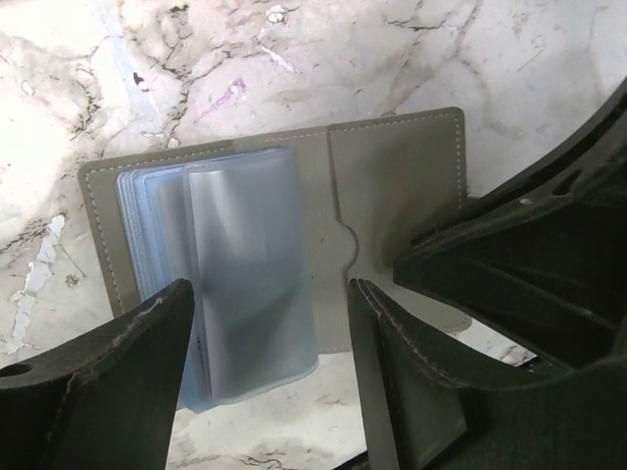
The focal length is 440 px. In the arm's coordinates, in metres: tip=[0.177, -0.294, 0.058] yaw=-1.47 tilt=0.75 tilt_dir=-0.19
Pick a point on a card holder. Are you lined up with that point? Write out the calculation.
Card holder: at (210, 213)
Where the gripper would land if lowered vertically: (261, 275)
Gap right in the image: about -0.020 m
Gap up in the image: about 0.025 m
Image right, in the arm's axes = (cos(yaw), sin(yaw)) = (cos(-1.47), sin(-1.47)) = (0.101, -0.995)
Image up, in the arm's axes = (-sin(yaw), cos(yaw)) = (0.995, 0.101)
Move = gap right * image right + gap up * image up = -0.020 * (0.101, -0.995) + 0.025 * (0.995, 0.101) = (0.023, 0.022) m
Goal = tip + move = (0.177, -0.294) + (0.023, 0.022) = (0.200, -0.272) m
Length of the move = sqrt(0.023^2 + 0.022^2) = 0.032 m
Lined up (within 0.02 m)? 0.032 >= 0.02, so no
